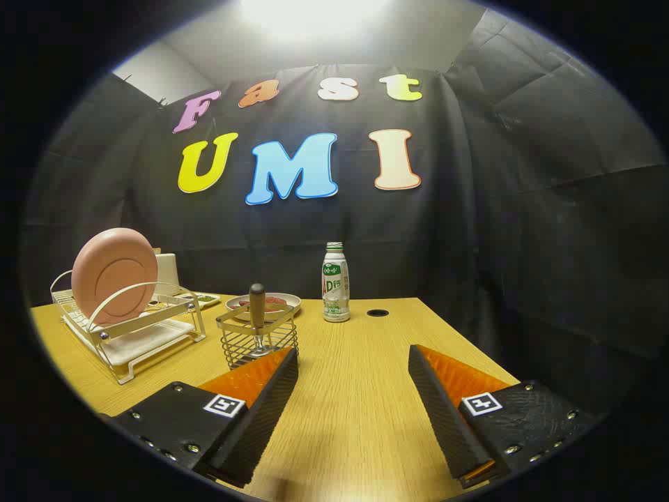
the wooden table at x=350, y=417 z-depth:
15.8 centimeters.
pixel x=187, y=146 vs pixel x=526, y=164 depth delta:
38.4 centimeters.
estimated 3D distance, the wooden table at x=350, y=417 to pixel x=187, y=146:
126.6 centimeters.
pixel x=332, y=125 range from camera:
78.8 centimeters.
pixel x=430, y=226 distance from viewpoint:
73.4 centimeters.
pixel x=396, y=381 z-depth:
22.3 centimeters.
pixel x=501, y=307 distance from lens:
56.5 centimeters.
